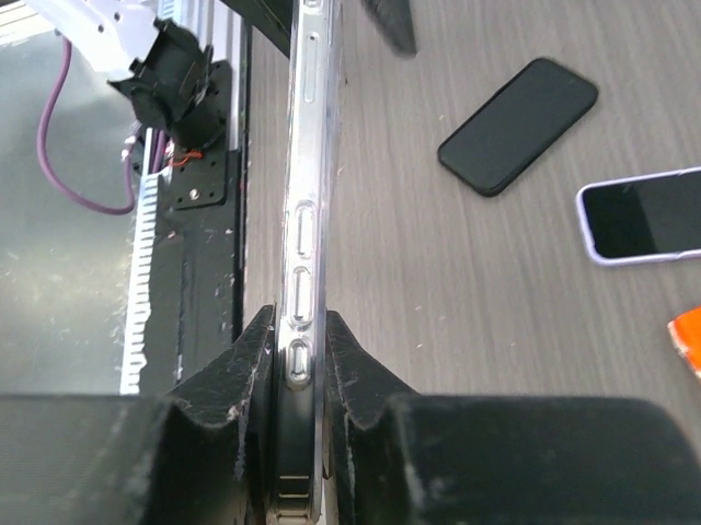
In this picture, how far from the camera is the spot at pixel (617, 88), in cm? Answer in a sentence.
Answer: The distance from the camera to the spot at pixel (617, 88) is 47.2 cm.
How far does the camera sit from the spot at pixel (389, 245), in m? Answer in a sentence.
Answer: In camera coordinates, the spot at pixel (389, 245) has a depth of 0.469 m.
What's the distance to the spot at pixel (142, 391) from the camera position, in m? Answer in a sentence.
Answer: Looking through the camera, the spot at pixel (142, 391) is about 0.471 m away.
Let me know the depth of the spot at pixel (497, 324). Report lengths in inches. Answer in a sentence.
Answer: The z-distance from the camera to the spot at pixel (497, 324) is 16.8 in.
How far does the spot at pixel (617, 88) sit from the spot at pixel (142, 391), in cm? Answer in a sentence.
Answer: The 3D distance between the spot at pixel (142, 391) and the spot at pixel (617, 88) comes to 55.6 cm.
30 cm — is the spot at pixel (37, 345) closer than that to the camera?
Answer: Nope.
